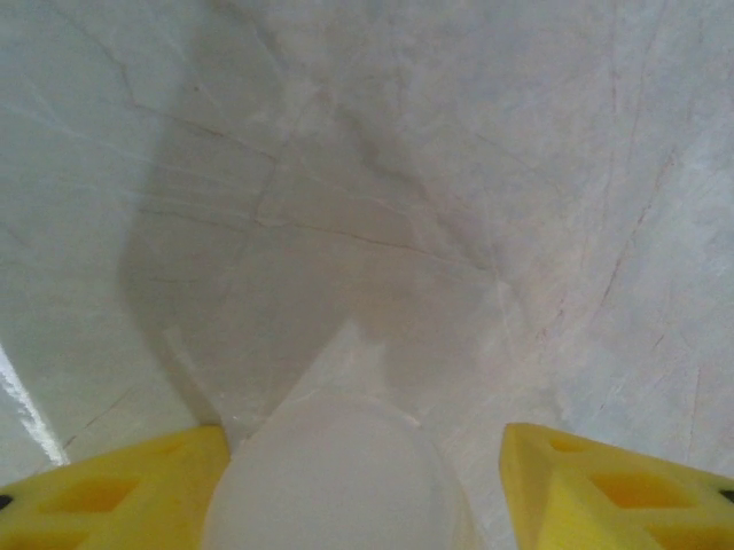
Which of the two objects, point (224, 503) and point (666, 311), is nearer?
point (224, 503)

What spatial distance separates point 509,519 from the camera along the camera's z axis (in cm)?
16.2

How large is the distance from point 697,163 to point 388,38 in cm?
8.4

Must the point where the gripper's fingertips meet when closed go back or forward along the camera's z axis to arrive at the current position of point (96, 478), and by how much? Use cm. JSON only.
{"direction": "back", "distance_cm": 2.4}

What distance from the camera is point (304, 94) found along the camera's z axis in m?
0.062

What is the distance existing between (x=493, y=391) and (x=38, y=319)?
99 millimetres

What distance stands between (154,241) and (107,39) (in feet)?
0.085

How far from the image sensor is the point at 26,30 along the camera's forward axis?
4.8 cm

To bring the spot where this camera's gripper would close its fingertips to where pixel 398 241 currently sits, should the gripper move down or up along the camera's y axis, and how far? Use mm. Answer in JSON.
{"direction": "up", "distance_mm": 42}

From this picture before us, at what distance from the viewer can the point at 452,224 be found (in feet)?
0.275

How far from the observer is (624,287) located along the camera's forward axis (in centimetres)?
11.6

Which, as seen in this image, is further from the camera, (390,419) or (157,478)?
(390,419)

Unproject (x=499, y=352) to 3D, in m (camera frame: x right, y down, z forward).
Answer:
(0.034, 0.018, 0.109)

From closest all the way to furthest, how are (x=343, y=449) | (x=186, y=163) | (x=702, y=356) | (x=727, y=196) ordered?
(x=186, y=163) → (x=343, y=449) → (x=727, y=196) → (x=702, y=356)

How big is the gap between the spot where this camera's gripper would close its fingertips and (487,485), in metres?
0.071

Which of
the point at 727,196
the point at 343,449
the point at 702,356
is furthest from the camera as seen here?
the point at 702,356

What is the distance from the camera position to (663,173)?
9.9 cm

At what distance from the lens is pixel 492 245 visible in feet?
0.297

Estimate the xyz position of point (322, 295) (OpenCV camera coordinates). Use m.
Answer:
(-0.007, 0.003, 0.080)

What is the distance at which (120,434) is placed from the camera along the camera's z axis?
7.9 cm

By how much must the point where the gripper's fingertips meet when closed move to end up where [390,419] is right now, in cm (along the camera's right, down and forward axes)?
(0.6, -0.3, 0.7)

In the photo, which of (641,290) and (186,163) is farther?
(641,290)

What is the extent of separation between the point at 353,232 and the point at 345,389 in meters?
0.036

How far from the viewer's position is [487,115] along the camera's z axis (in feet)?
0.246

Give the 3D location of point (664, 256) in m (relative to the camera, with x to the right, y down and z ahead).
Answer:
(0.079, -0.005, 0.115)

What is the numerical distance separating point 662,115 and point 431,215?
54mm

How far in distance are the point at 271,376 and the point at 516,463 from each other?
0.161 feet
